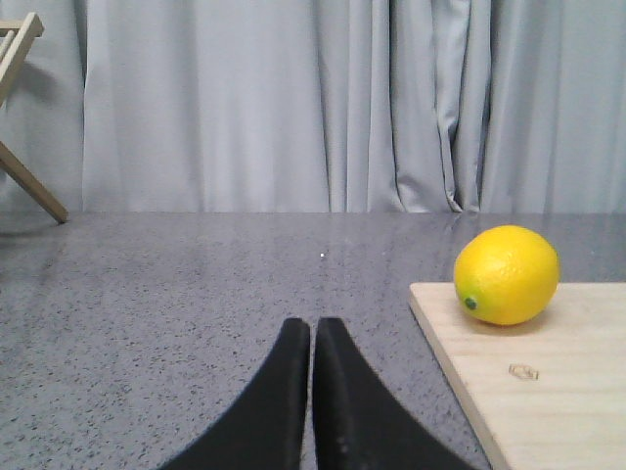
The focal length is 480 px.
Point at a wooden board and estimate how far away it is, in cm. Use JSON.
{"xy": [538, 384], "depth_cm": 28.5}
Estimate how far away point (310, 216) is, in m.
0.72
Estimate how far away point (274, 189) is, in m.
0.75
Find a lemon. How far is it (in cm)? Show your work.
Pixel: (507, 268)
Edge pixels: (454, 275), (558, 275)
Size in pixels = 558 - 454 = 104 px
Real size ~ 7.1 cm
Distance = focal length * real size / size in pixels = 480 * 7.1 / 104 = 32.8 cm
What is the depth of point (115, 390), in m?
0.31
